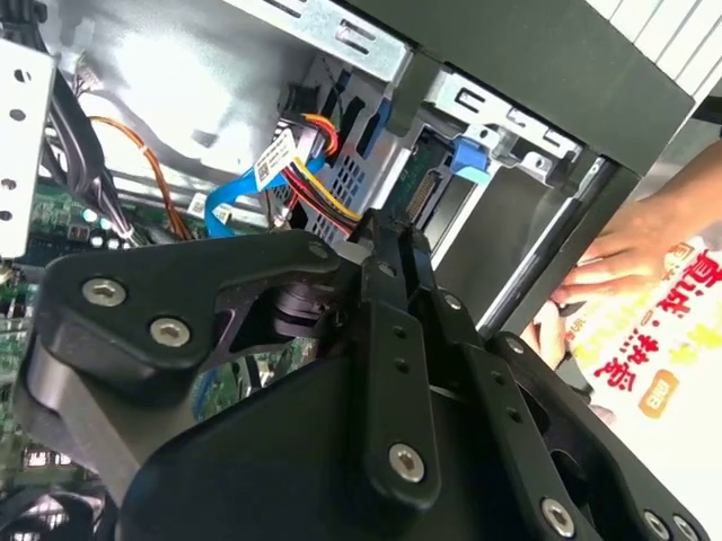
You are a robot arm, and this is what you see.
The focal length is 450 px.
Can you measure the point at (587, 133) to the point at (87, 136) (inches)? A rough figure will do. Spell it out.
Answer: Seven inches.
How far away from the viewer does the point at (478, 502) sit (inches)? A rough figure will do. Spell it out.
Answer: Three inches.
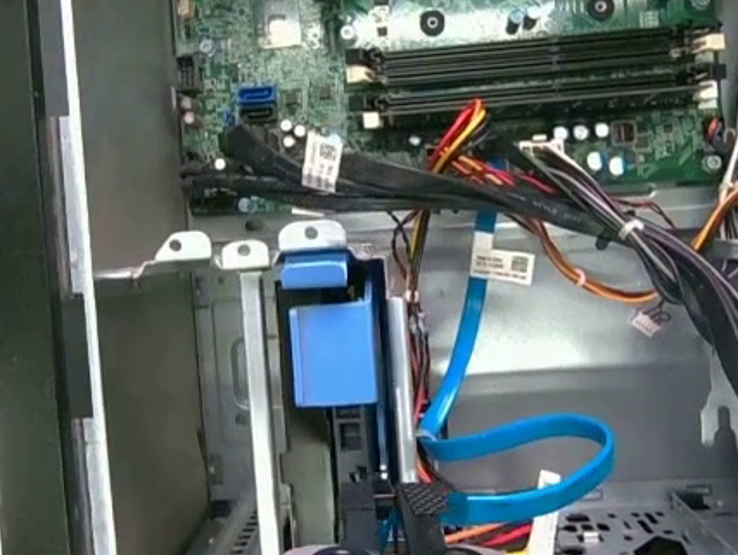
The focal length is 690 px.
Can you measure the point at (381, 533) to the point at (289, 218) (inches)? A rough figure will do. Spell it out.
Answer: Eight inches.
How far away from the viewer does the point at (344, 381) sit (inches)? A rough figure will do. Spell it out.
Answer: Seven inches.
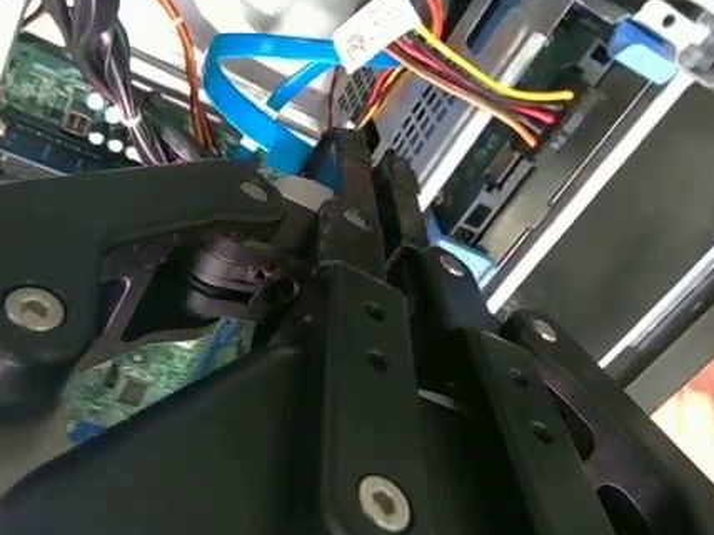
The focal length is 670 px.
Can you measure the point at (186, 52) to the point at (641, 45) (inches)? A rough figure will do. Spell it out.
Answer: Seven inches.
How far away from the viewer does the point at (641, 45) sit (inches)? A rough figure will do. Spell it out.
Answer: Six inches.
